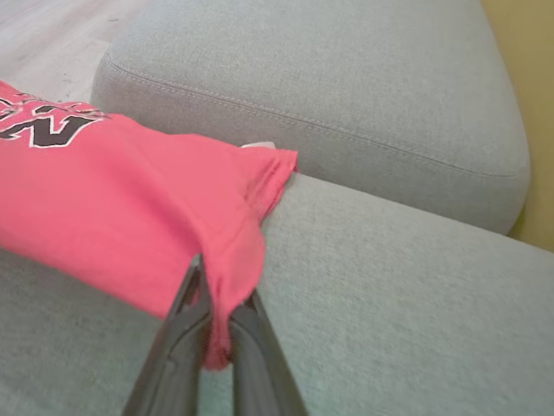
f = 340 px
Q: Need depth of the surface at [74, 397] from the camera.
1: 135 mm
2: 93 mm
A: 1
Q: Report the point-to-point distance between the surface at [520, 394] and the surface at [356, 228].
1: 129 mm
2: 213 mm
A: 1
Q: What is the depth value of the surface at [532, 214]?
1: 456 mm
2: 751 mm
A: 1
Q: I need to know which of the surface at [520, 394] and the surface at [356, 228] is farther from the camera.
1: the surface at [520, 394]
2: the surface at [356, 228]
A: 2
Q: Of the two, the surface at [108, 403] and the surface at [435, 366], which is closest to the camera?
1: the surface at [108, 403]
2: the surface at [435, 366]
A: 1
